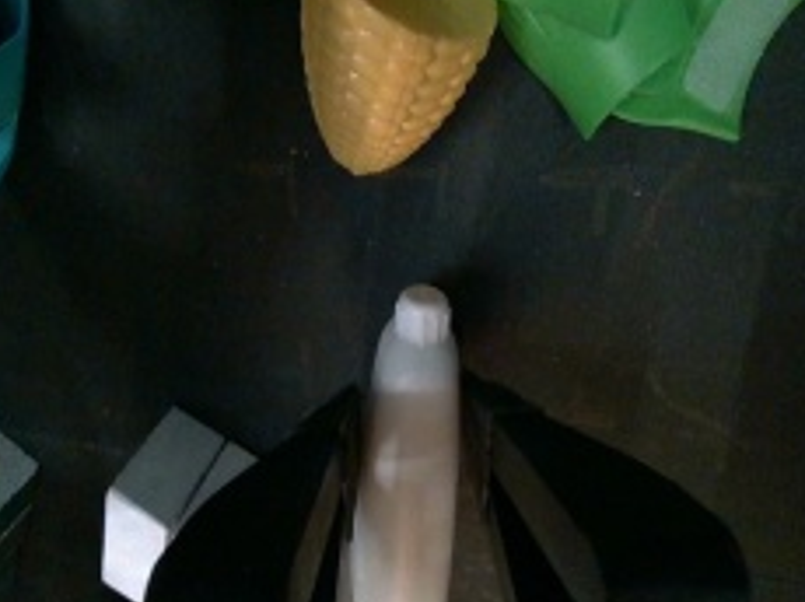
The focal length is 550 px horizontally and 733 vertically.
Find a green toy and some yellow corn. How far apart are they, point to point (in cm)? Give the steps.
Green toy: pixel (635, 1), depth ≈ 10.5 cm
Yellow corn: pixel (393, 36), depth ≈ 9.9 cm
Offset across the image ≈ 4.7 cm
Depth offset = 10.5 − 9.9 = 0.6 cm
Straight-line distance = √(offset across the image² + depth offset²) = √(4.7² + 0.6²) = 4.7 cm
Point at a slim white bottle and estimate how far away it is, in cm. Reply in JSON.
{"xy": [400, 474], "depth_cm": 13.2}
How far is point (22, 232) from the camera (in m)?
0.194
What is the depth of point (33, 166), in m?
0.182
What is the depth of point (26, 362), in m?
0.219
